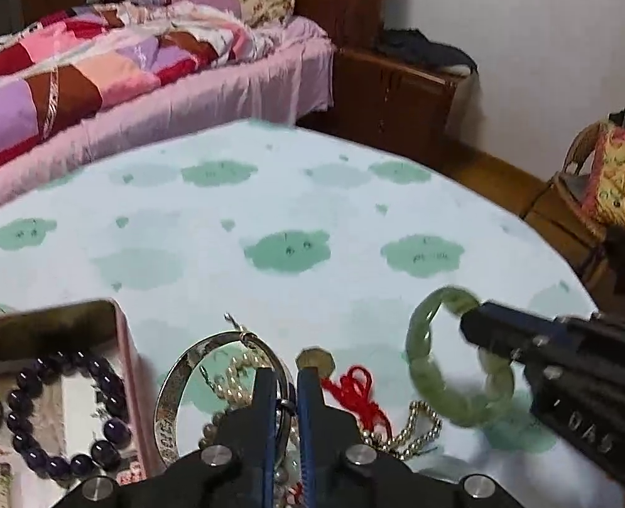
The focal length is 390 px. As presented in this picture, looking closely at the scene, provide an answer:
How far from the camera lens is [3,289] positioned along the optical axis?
0.22 m

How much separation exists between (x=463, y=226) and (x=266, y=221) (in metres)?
0.17

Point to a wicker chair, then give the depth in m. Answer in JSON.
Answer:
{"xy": [583, 147], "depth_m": 0.952}

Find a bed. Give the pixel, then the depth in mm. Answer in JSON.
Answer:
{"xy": [27, 97], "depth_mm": 654}

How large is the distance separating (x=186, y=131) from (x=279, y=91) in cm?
44.4

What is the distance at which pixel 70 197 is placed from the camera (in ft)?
1.01

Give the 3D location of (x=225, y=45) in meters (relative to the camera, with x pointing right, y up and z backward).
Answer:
(-0.275, 0.701, -1.135)

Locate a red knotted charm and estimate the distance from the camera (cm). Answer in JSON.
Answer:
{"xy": [354, 390], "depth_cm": 21.2}

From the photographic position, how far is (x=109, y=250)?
0.27 m

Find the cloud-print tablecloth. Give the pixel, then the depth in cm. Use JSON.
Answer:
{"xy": [279, 223], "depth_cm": 31.3}

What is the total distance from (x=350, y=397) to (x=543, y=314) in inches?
6.87

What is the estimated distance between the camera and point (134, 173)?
1.122 feet

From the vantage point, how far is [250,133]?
0.41 metres

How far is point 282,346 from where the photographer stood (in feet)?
0.76

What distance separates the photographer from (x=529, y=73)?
4.614 feet

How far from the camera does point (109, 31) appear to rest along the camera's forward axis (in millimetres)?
1044

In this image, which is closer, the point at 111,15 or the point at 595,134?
the point at 595,134

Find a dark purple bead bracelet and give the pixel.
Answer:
(27, 437)

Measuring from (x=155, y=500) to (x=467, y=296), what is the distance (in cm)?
16.7

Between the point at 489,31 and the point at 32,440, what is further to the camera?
the point at 489,31

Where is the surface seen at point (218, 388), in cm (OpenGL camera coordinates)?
(-5.2, -7.4, -20.0)

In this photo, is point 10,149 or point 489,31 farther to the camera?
point 489,31

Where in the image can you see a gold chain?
(417, 430)
